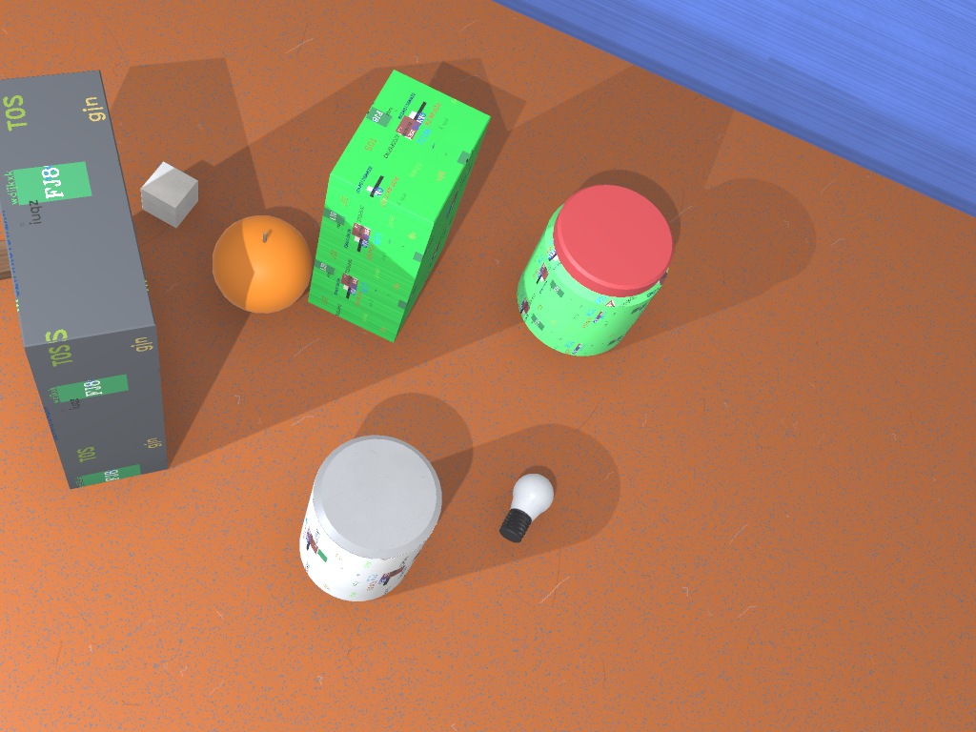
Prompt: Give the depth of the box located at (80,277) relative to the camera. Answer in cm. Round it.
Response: ~55 centimeters

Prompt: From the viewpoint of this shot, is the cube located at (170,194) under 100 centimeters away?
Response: yes

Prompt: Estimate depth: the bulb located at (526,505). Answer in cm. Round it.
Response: ~75 centimeters

